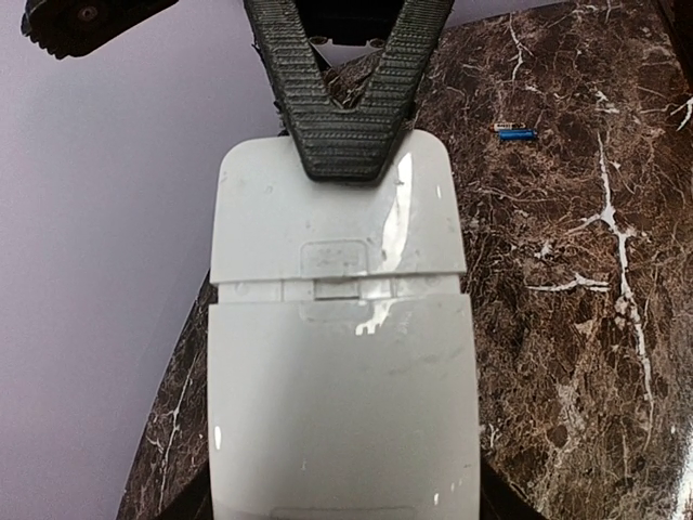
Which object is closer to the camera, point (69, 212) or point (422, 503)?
point (422, 503)

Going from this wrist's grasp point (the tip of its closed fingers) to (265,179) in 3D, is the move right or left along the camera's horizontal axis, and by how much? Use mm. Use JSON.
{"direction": "left", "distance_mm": 18}

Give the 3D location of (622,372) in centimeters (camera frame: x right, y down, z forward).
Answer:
(20.6, 8.0, 20.5)

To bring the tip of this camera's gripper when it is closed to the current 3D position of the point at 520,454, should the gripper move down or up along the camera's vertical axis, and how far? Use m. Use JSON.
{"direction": "down", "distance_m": 0.088}

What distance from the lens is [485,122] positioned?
40.1 centimetres

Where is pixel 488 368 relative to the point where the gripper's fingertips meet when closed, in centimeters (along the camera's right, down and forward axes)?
(12.0, 3.3, 18.3)

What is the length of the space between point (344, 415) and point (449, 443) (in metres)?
0.021

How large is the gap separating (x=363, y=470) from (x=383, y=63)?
0.269 feet

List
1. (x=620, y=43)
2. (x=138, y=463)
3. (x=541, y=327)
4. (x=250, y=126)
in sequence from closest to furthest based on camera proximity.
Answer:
1. (x=541, y=327)
2. (x=620, y=43)
3. (x=138, y=463)
4. (x=250, y=126)

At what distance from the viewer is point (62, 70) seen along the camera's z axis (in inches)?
17.25

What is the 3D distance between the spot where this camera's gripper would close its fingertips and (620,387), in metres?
0.231

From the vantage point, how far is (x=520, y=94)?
0.386 metres

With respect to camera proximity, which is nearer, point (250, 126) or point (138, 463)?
point (138, 463)

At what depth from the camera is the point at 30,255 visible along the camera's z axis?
1.432ft

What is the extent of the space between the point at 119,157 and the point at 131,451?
0.526 metres

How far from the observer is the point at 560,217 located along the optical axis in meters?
0.293

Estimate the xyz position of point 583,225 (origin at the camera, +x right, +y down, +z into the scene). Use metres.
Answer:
(0.214, -0.031, 0.275)

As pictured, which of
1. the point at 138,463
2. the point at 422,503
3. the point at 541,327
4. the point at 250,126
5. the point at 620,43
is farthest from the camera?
the point at 250,126

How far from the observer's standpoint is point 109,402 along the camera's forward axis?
1.742 ft

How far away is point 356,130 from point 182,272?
0.634m

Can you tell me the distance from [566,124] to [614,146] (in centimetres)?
6.3

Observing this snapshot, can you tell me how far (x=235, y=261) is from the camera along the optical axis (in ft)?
0.243

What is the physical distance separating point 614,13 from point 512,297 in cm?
45.3

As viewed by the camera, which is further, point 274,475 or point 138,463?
point 138,463

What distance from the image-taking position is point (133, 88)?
0.539 meters

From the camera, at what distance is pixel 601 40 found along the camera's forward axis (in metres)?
0.338

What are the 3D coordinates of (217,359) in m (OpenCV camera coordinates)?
(-0.024, 0.020, 0.070)
